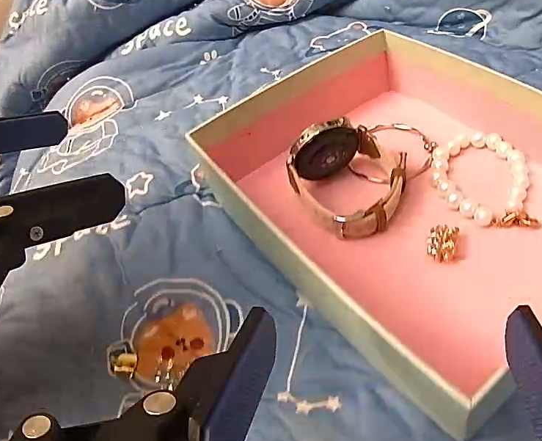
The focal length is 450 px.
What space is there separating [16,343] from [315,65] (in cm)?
24.7

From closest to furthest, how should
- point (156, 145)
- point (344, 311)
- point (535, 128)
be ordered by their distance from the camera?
point (344, 311) < point (535, 128) < point (156, 145)

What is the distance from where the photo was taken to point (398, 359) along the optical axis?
13.7cm

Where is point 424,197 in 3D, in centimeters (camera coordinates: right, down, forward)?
(8.1, -1.2, 23.0)

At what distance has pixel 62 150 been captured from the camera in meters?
0.342

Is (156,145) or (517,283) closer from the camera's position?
(517,283)

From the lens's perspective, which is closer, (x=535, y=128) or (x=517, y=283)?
(x=517, y=283)

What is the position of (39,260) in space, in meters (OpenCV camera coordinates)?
(-0.156, 0.028, 0.271)

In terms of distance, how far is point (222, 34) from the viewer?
1.299 ft

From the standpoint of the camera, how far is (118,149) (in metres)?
0.324

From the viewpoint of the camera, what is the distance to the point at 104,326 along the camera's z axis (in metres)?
0.229

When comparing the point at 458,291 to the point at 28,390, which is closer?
the point at 458,291

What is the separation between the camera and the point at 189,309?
22.1 centimetres

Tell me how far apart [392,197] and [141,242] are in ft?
0.481

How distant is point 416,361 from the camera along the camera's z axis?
0.125 metres

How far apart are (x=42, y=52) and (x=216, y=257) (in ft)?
1.001

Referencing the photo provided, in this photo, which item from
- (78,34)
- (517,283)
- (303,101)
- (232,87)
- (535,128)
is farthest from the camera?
(78,34)

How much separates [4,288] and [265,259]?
0.187m

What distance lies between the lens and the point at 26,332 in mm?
235

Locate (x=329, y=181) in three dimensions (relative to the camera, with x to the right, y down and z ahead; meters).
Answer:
(0.034, -0.022, 0.259)

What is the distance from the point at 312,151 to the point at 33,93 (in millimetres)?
332

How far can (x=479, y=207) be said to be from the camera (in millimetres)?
206

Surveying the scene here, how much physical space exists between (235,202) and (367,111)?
129 millimetres
